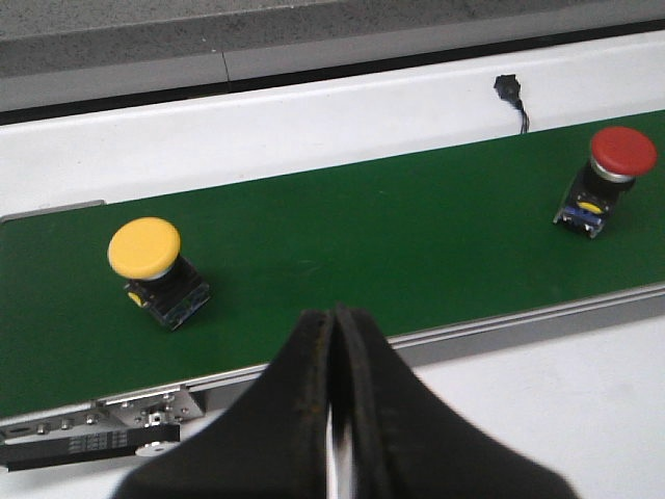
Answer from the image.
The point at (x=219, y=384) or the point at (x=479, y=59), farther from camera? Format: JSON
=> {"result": "point at (x=479, y=59)"}
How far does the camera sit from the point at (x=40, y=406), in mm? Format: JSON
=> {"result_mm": 302}
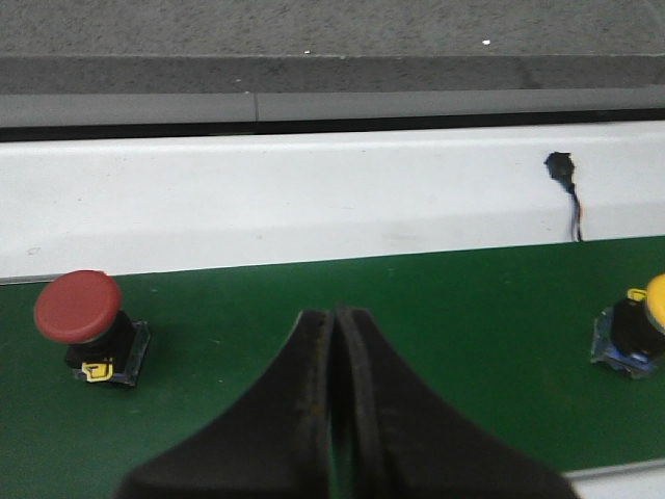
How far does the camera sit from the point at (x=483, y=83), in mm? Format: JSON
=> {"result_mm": 457}
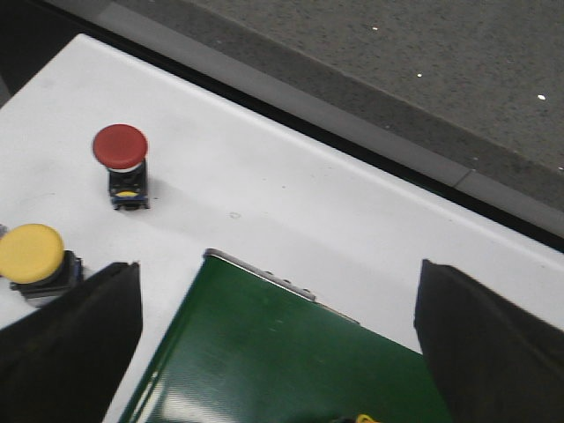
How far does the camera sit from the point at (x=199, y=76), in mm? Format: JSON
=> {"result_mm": 449}
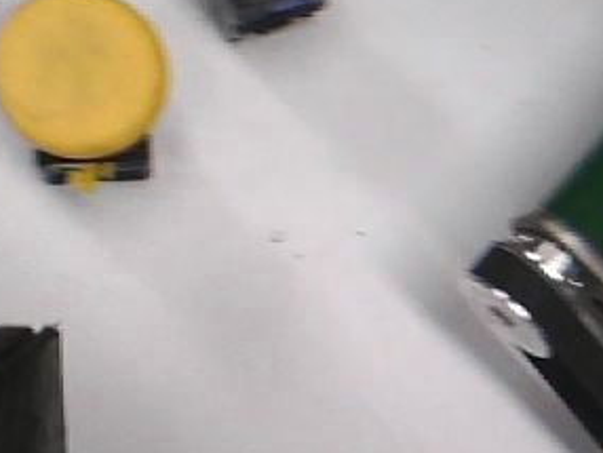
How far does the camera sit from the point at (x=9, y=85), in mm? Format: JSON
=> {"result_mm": 228}
